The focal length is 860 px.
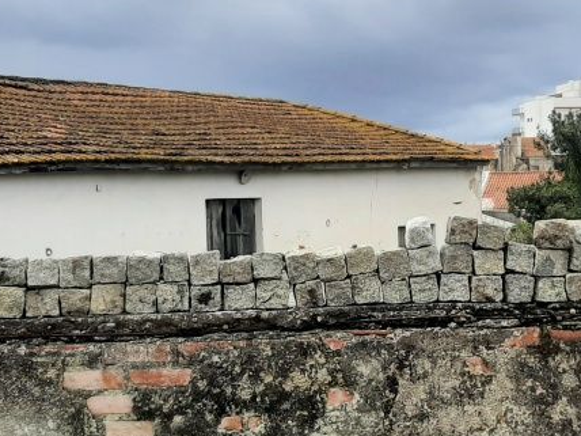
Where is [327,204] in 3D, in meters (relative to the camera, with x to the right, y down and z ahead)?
(0.70, -0.24, 15.67)

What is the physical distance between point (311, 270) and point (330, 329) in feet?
0.86

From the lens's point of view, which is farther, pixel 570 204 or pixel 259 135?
pixel 570 204

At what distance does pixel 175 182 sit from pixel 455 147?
20.9 ft

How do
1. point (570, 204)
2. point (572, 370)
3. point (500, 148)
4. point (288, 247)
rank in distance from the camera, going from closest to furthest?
point (572, 370) → point (288, 247) → point (570, 204) → point (500, 148)

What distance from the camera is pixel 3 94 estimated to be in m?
15.7

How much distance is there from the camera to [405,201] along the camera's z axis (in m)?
16.6

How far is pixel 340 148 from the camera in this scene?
1625 centimetres

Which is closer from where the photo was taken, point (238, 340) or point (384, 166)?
point (238, 340)

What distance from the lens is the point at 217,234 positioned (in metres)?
14.6

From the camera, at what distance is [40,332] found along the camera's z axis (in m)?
3.65

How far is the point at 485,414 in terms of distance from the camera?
361cm

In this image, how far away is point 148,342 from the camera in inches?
144

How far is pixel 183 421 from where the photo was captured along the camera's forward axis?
3636mm

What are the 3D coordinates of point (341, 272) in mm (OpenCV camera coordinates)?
(222, 233, 3654)

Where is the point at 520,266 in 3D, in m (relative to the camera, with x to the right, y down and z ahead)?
(0.99, 0.21, 3.60)

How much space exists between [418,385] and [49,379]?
154 cm

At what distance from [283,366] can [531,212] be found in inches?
952

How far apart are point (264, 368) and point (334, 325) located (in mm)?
349

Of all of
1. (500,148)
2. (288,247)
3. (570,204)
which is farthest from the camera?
(500,148)

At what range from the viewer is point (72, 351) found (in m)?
3.65

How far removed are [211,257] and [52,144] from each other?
10374 mm

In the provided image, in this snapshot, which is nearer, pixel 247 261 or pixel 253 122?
pixel 247 261
